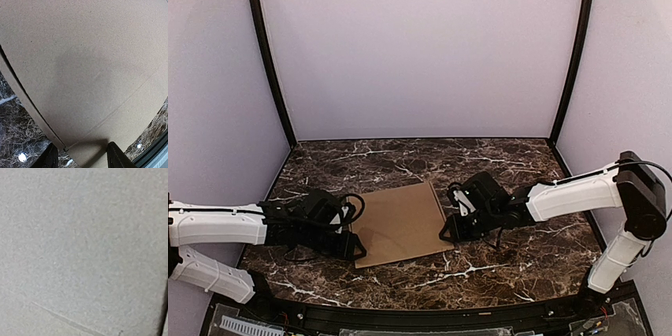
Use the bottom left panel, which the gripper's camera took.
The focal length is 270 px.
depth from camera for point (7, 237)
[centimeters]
12
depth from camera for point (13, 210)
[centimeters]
12
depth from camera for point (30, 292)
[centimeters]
11
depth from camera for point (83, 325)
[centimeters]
9
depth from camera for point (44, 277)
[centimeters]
10
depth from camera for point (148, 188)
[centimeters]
8
